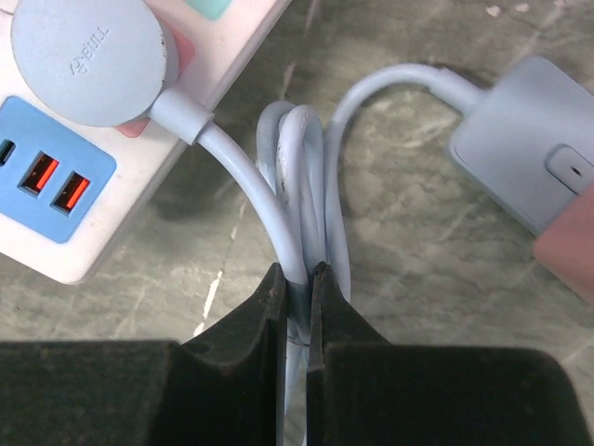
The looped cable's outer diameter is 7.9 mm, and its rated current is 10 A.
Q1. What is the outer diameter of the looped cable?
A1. 7.9 mm

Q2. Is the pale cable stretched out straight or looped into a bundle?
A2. looped into a bundle

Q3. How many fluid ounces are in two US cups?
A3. 16 fluid ounces

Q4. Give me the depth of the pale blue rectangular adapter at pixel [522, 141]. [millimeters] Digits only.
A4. 142

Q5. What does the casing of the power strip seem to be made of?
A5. hard plastic

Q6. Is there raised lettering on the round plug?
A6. Yes, the round plug has lettering on it.

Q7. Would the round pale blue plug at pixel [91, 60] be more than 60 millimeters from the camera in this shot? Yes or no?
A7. Yes.

